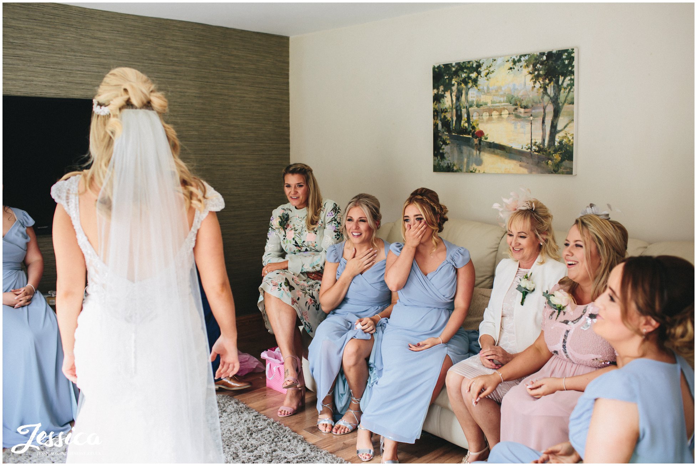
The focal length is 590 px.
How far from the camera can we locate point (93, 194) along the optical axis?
5.93ft

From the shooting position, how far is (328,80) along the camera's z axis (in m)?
4.54

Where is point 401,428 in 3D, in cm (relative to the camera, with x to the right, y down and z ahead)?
(23, 84, 254)

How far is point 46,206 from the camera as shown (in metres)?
3.68

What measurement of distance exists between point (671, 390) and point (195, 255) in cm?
141

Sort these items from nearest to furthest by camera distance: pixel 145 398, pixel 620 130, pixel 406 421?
pixel 145 398
pixel 406 421
pixel 620 130

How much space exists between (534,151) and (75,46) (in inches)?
113

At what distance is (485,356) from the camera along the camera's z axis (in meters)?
2.48

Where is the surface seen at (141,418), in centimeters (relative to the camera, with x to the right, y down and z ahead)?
(-63, 57, 182)

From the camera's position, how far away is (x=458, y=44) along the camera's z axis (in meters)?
3.71

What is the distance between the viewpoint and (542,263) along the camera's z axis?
2.56 metres

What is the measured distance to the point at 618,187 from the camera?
3.11 metres

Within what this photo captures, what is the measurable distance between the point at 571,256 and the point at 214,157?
2902 mm

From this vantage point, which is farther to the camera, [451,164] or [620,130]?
[451,164]

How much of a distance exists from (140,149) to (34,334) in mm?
1581

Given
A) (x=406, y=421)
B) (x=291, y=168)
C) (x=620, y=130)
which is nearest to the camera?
(x=406, y=421)

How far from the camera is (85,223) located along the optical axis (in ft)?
5.96

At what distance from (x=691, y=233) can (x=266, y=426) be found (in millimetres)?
2283

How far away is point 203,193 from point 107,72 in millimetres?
2439

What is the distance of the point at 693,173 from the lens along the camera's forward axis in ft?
9.29

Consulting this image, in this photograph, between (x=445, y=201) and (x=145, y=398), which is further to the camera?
(x=445, y=201)

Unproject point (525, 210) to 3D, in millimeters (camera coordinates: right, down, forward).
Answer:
(775, -100, 2600)
